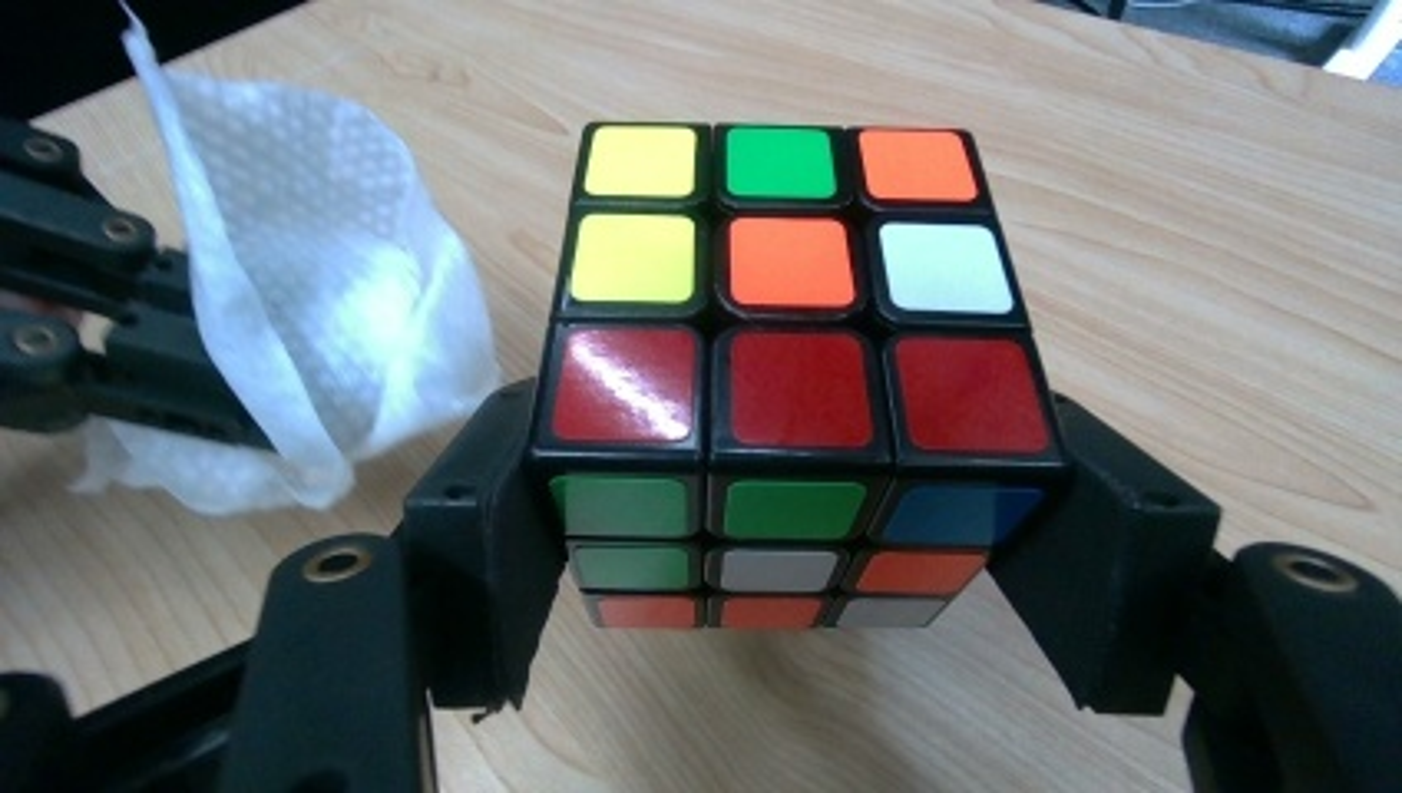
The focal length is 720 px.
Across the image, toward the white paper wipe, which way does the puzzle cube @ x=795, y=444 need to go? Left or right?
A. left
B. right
A
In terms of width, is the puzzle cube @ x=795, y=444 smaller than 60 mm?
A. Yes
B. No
A
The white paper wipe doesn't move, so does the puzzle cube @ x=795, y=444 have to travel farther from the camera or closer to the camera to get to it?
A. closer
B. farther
B
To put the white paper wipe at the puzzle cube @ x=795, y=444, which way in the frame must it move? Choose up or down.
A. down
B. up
A
